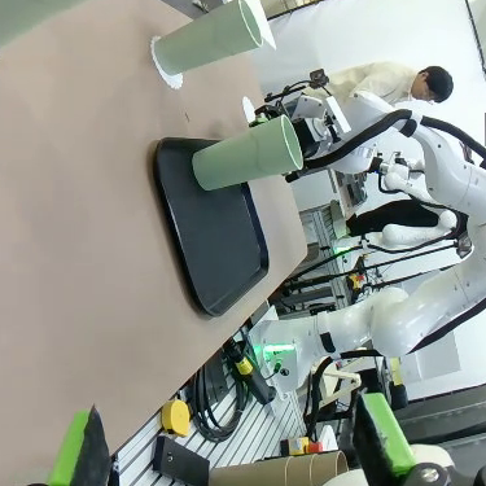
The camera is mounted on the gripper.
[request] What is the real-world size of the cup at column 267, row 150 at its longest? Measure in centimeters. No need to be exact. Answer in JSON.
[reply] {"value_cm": 17}
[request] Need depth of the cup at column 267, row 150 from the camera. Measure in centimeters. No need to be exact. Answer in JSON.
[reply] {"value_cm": 65}
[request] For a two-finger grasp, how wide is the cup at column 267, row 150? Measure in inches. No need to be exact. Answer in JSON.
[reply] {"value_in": 3}
